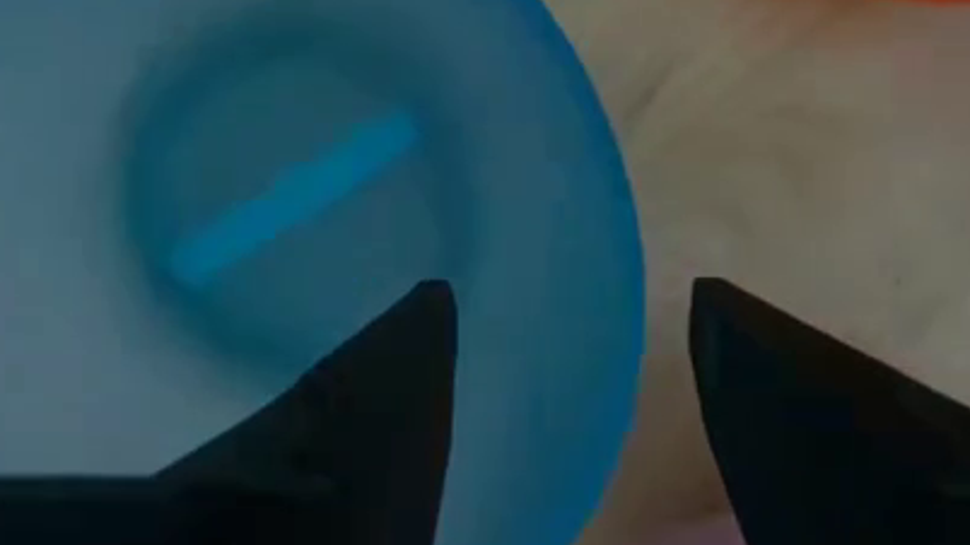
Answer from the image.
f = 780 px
Input: To drop the light blue bowl at 165,97 out of the shot soonest, which way should the camera pan, left or right? Return JSON.
Output: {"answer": "right"}
Input: To look directly at the light blue bowl at 165,97, should a person facing the camera head-on turn right or left? Return JSON.
Output: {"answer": "right"}
